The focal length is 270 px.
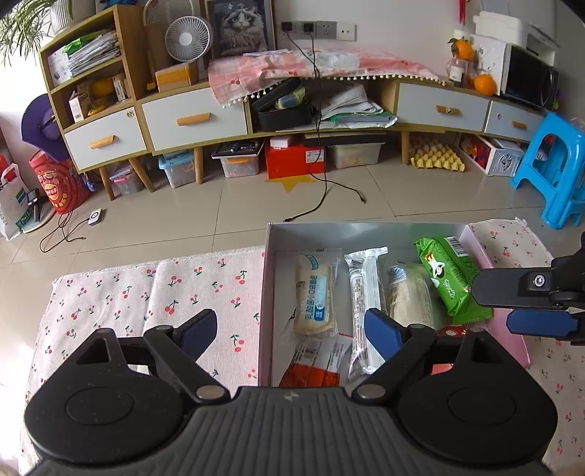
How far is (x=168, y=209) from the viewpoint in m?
0.961

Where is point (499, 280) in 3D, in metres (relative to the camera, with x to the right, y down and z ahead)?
(0.097, 0.015, 0.098)

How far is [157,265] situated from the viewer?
0.322m

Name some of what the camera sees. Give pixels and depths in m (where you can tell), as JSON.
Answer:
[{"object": "box", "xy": [266, 304], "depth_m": 0.239}, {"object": "white wrapper", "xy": [362, 304]}, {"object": "green packet", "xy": [452, 279], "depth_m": 0.243}, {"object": "tablecloth", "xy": [146, 293], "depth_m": 0.293}]

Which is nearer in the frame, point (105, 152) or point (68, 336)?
point (68, 336)

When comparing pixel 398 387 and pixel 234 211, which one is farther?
pixel 234 211

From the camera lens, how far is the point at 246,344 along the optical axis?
248 millimetres

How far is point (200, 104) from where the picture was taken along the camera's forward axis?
793 millimetres

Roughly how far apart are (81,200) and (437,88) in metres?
1.642

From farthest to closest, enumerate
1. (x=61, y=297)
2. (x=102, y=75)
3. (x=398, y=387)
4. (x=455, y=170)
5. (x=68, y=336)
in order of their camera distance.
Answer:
(x=455, y=170) → (x=102, y=75) → (x=61, y=297) → (x=68, y=336) → (x=398, y=387)

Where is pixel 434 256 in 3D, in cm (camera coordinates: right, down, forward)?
(15.8, 0.9, 26.8)

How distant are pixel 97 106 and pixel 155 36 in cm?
35.8

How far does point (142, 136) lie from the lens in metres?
0.838

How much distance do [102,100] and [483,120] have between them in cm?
161.5

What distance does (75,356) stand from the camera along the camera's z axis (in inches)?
2.52

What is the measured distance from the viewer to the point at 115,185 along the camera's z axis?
1009 mm

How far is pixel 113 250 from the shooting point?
0.827m

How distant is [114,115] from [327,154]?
2.796 ft
